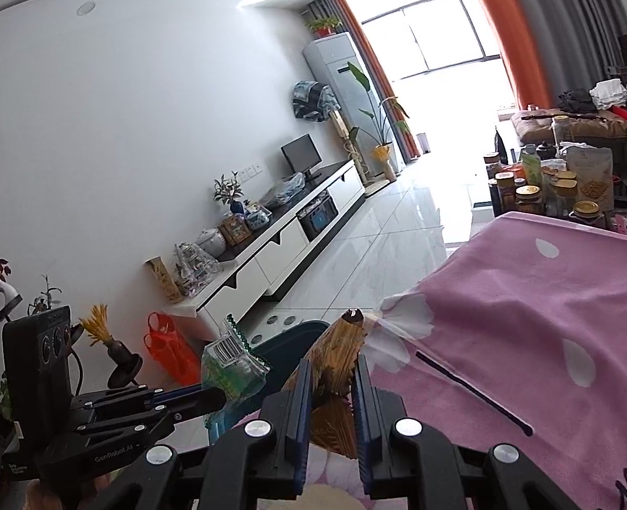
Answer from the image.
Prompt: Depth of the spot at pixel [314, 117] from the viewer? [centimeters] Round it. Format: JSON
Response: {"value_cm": 298}

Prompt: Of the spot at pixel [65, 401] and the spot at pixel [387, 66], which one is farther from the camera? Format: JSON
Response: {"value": "spot at pixel [387, 66]"}

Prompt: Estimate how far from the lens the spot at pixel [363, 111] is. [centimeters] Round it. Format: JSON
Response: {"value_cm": 307}

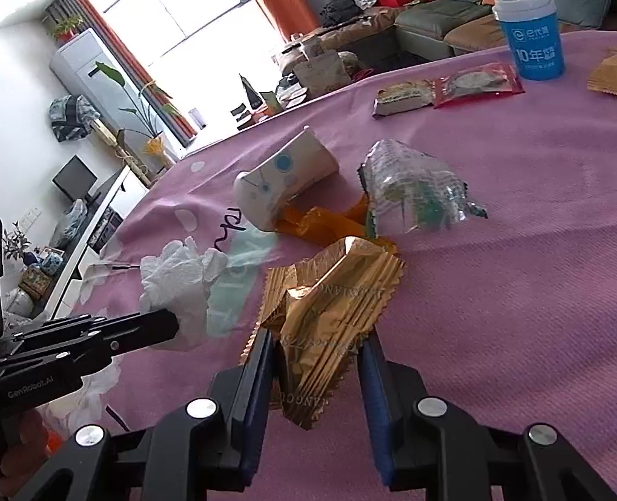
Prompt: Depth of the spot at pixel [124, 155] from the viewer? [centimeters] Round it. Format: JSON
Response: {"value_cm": 301}

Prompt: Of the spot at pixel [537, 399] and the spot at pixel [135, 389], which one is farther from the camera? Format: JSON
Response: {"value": "spot at pixel [135, 389]"}

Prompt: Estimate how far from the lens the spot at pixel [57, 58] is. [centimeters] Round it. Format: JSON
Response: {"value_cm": 259}

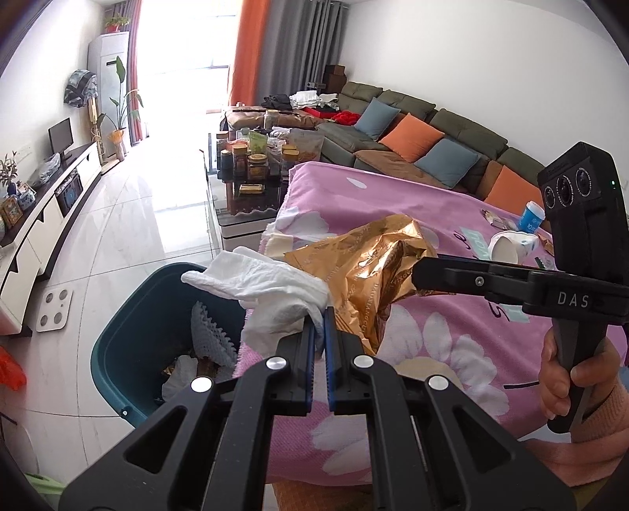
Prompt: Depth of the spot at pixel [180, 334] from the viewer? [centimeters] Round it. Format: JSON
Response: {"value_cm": 29}

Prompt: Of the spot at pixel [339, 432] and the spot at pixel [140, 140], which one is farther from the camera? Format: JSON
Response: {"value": "spot at pixel [140, 140]"}

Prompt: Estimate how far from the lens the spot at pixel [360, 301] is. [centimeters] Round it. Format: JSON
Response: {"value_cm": 16}

